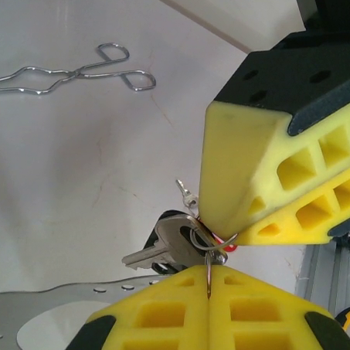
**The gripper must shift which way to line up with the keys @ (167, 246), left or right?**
left

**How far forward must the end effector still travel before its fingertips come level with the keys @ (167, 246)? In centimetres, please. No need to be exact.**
2 centimetres

